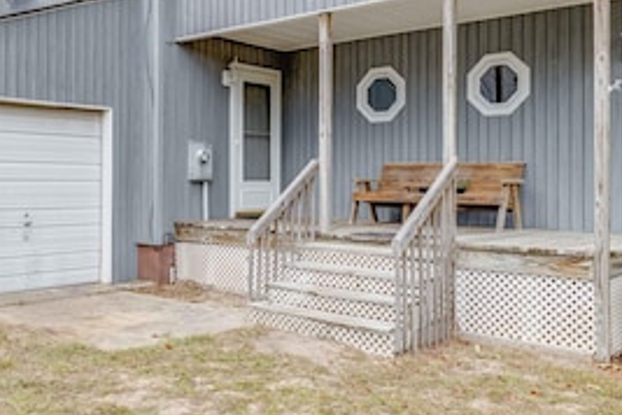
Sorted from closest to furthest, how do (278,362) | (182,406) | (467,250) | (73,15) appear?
(182,406)
(278,362)
(467,250)
(73,15)

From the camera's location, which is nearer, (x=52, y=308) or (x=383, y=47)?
(x=52, y=308)

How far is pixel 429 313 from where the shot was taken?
5.45 m

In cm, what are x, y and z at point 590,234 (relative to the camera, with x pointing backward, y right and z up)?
(-713, 269, -25)

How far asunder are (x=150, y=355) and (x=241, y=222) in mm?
3296

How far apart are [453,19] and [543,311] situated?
246 cm

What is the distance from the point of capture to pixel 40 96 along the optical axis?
6637 millimetres

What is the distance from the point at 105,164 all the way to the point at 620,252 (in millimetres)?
5057

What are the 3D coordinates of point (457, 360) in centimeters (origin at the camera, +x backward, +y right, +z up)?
(-508, 101, -108)

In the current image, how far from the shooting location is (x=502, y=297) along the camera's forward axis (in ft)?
18.4

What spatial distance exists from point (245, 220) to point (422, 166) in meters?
2.19

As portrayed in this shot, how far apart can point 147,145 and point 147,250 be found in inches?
47.3

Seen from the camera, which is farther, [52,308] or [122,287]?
[122,287]

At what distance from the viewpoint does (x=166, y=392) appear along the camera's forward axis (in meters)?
3.95

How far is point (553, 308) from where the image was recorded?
5.43 meters

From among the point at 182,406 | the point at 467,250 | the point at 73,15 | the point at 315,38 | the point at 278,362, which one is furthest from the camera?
the point at 315,38

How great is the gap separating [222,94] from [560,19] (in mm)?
3809

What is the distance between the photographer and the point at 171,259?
7.63 meters

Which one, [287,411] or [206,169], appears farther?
[206,169]

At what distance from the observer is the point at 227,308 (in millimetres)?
6445

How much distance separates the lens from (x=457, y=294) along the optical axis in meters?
5.78

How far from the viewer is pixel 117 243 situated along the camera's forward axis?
7.48 m

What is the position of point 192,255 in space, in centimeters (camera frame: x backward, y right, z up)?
(-755, -137, -53)
